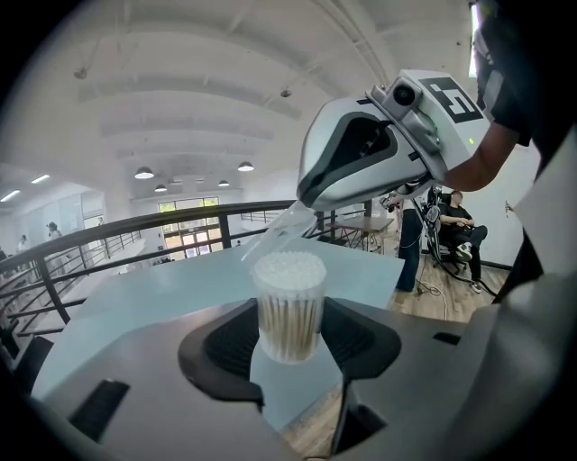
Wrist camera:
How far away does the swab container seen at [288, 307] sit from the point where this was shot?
It's about 6.8 cm away.

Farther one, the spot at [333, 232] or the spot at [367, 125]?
That's the spot at [333, 232].

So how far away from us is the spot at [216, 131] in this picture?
Its depth is about 351.1 cm.

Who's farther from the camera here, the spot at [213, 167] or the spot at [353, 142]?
The spot at [213, 167] is farther.

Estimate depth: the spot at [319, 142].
It's about 7.6 cm away.

